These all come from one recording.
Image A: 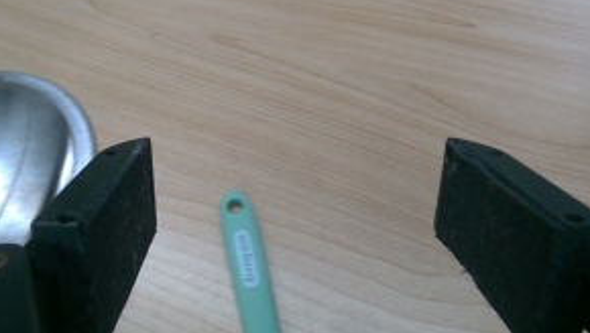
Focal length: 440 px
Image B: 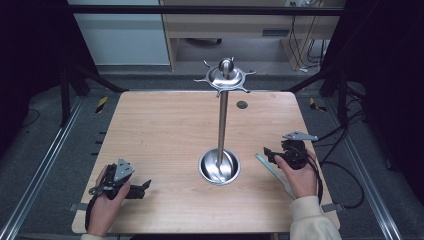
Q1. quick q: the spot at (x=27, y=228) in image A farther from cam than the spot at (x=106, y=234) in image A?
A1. yep

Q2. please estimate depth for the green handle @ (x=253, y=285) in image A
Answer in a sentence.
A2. From the lens, the green handle @ (x=253, y=285) in image A is about 177 mm away.

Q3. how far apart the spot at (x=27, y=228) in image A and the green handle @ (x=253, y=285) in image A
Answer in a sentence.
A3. The spot at (x=27, y=228) in image A and the green handle @ (x=253, y=285) in image A are 105 mm apart.

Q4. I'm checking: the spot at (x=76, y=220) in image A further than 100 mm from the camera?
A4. nope

